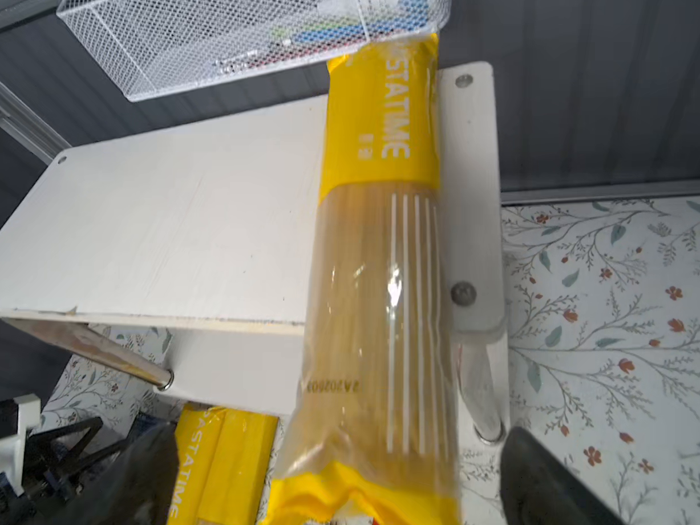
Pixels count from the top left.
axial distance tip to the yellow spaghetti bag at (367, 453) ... 0.025 meters.
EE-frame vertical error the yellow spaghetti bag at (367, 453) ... 0.036 meters down.
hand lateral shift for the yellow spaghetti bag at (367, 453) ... 0.008 meters to the right.
